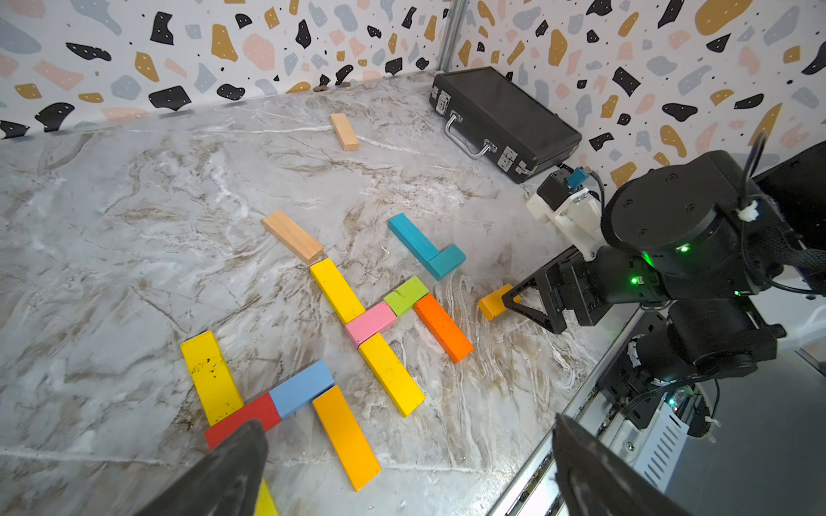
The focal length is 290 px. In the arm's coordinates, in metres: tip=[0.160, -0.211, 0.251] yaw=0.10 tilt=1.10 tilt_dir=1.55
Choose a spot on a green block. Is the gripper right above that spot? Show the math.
Green block: at (402, 298)
Where the gripper would land: (352, 469)
Offset right in the image: about 0.046 m
Offset up in the image: about 0.178 m
Image right, in the arm's axes = (cos(yaw), sin(yaw)) = (cos(0.10), sin(0.10)) = (0.995, 0.100)
Image up, in the arm's axes = (-sin(yaw), cos(yaw)) = (-0.100, 0.995)
Move = offset right * image right + offset up * image up = 0.046 * (0.995, 0.100) + 0.178 * (-0.100, 0.995) = (0.028, 0.182) m
New position = tip + move = (0.160, -0.211) + (0.028, 0.182) = (0.188, -0.029) m
Length of the move = sqrt(0.028^2 + 0.182^2) = 0.184 m
Lined up (within 0.02 m)? 0.184 >= 0.02, so no
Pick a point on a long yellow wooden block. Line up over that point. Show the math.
Long yellow wooden block: at (219, 394)
Where the gripper would land: (352, 469)
Offset right in the image: about -0.135 m
Offset up in the image: about 0.056 m
Image right, in the arm's axes = (cos(yaw), sin(yaw)) = (cos(0.10), sin(0.10)) = (0.995, 0.100)
Image up, in the arm's axes = (-sin(yaw), cos(yaw)) = (-0.100, 0.995)
Move = offset right * image right + offset up * image up = -0.135 * (0.995, 0.100) + 0.056 * (-0.100, 0.995) = (-0.140, 0.042) m
New position = tip + move = (0.160, -0.211) + (-0.140, 0.042) = (0.020, -0.169) m
Length of the move = sqrt((-0.140)^2 + 0.042^2) = 0.146 m
Lined up before the move (within 0.02 m)? 0.146 >= 0.02, so no
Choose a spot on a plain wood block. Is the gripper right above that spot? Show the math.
Plain wood block: at (279, 224)
Where the gripper would land: (352, 469)
Offset right in the image: about -0.130 m
Offset up in the image: about 0.265 m
Image right, in the arm's axes = (cos(yaw), sin(yaw)) = (cos(0.10), sin(0.10)) = (0.995, 0.100)
Image up, in the arm's axes = (-sin(yaw), cos(yaw)) = (-0.100, 0.995)
Move = offset right * image right + offset up * image up = -0.130 * (0.995, 0.100) + 0.265 * (-0.100, 0.995) = (-0.156, 0.251) m
New position = tip + move = (0.160, -0.211) + (-0.156, 0.251) = (0.004, 0.040) m
Length of the move = sqrt((-0.156)^2 + 0.251^2) = 0.296 m
Lined up (within 0.02 m)? 0.296 >= 0.02, so no
